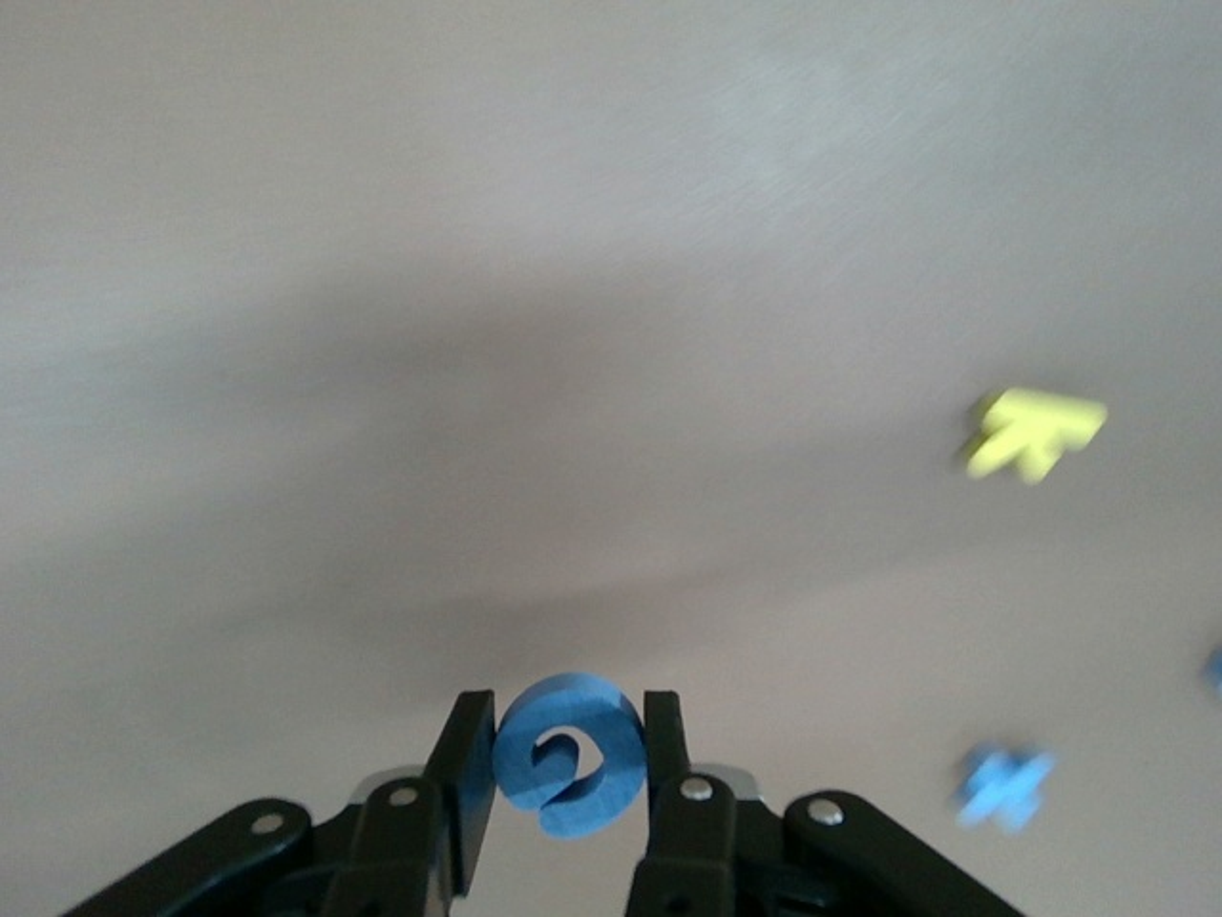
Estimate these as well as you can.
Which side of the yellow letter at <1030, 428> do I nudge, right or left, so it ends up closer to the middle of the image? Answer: Right
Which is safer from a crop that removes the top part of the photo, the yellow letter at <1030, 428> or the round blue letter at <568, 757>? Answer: The round blue letter
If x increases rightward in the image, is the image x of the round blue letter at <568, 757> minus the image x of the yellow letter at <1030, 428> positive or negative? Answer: Negative
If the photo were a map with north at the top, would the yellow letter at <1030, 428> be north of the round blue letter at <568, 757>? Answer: Yes
